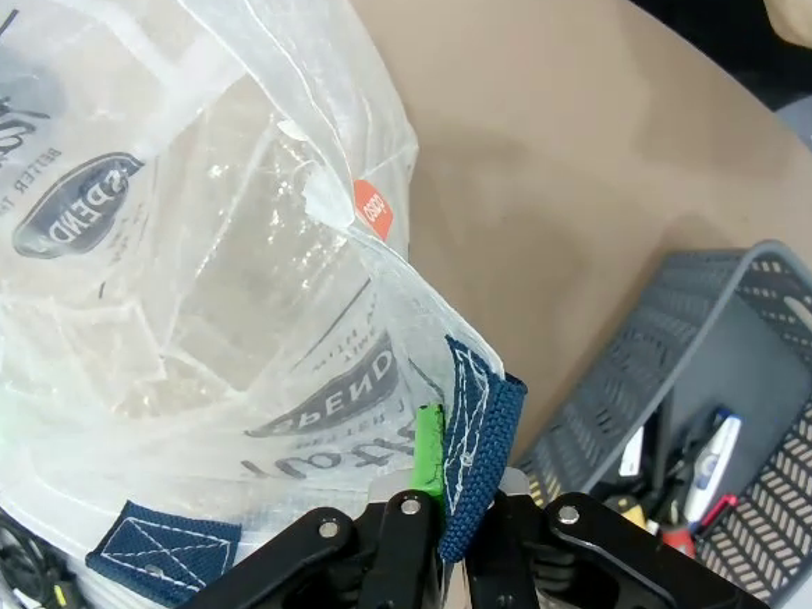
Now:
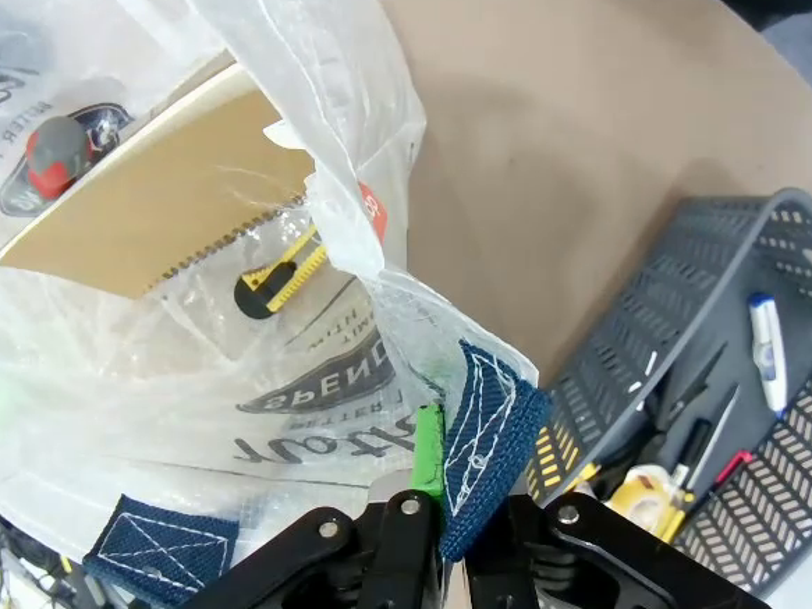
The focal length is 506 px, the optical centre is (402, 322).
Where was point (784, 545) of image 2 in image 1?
[772, 583]
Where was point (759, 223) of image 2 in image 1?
[739, 273]
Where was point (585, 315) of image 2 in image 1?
[575, 366]
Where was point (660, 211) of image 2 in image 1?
[647, 264]
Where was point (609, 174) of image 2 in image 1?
[598, 231]
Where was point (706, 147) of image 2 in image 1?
[692, 201]
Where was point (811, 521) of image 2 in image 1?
[797, 559]
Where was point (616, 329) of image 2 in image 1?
[604, 379]
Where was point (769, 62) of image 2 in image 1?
[754, 115]
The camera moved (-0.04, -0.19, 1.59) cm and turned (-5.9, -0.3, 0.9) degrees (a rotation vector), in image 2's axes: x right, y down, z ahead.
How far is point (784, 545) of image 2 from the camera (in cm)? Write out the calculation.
In image 1: (772, 583)
Lens distortion: too large to triangulate
Depth ~ 24.7 cm
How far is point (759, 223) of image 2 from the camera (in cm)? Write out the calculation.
In image 1: (739, 273)
Lens distortion: too large to triangulate
Depth ~ 21.7 cm
